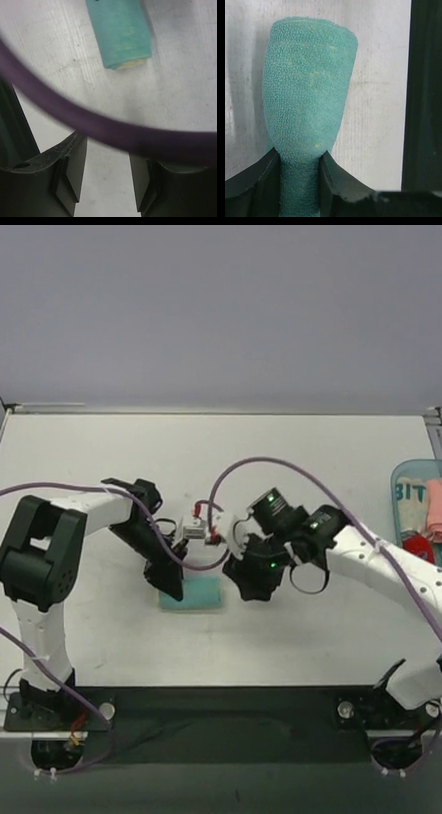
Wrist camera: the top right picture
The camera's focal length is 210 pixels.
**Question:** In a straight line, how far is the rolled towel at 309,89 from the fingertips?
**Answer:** 2.2 in

